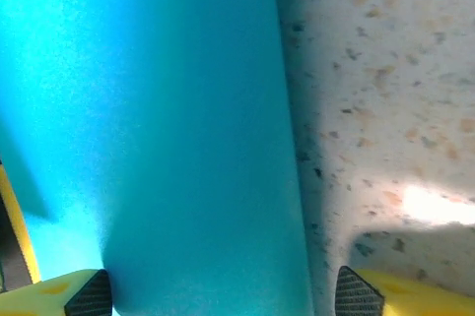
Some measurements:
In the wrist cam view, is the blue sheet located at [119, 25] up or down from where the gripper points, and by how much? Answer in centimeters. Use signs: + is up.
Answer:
6.1
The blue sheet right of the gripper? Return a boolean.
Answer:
false
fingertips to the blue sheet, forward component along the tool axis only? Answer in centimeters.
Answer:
0.5
